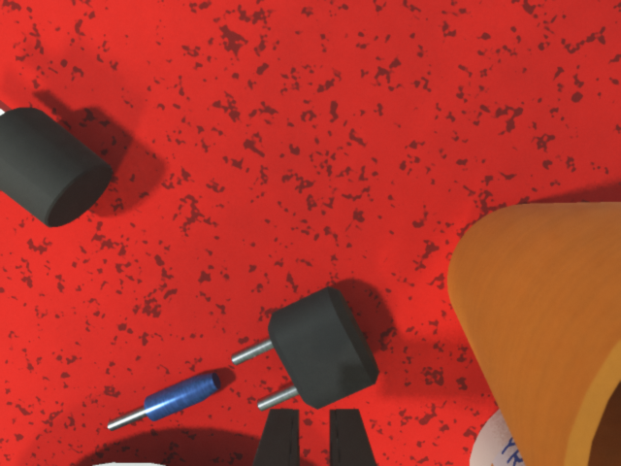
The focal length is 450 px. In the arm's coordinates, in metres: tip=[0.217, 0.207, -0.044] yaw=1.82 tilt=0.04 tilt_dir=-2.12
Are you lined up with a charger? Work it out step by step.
Charger: pixel (316, 350)
Where the gripper would land: (316, 399)
Error right in the picture ~ 0.000 m
Error up in the picture ~ 0.016 m
Picture right, in the arm's axes = (cos(yaw), sin(yaw)) = (cos(1.82), sin(1.82)) = (-0.247, 0.969)
Picture up, in the arm's axes = (-sin(yaw), cos(yaw)) = (-0.969, -0.247)
Move = error right * picture right + error up * picture up = 0.000 * (-0.247, 0.969) + 0.016 * (-0.969, -0.247) = (-0.016, -0.004) m
New position = tip + move = (0.217, 0.207) + (-0.016, -0.004) = (0.201, 0.203) m
Distance to move = sqrt((-0.016)**2 + (-0.004)**2) = 0.016 m
Lined up (within 0.02 m)? 0.016 < 0.02, so yes
